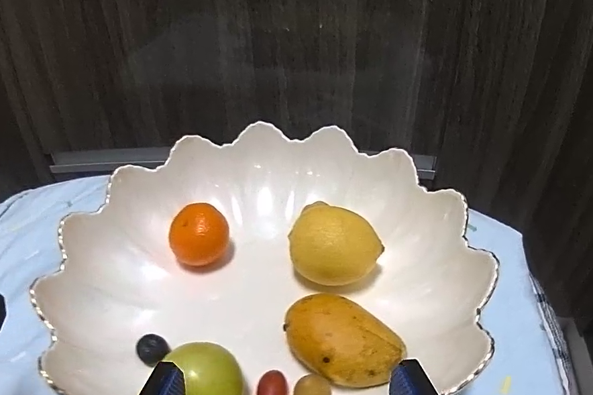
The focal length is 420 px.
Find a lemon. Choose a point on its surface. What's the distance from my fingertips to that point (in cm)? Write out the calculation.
Where the fingertips would meet: pixel (289, 373), depth ≈ 12.9 cm
Lemon: pixel (334, 247), depth ≈ 26.4 cm
Ahead = object depth − fingertip depth = 26.4 − 12.9 = 13.5 cm
Right of the fingertips ≈ 3.0 cm
Down from the fingertips ≈ -4.4 cm
Straight-line distance = √(ahead² + right² + down²) = √(13.5² + 3.0² + (-4.4)²) = 14.5 cm
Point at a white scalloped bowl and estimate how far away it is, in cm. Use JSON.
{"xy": [118, 286], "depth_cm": 28.5}
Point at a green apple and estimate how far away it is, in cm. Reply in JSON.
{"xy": [211, 373], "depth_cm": 20.4}
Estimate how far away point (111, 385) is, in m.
0.22
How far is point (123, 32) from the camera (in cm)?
42.3
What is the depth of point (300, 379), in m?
0.23
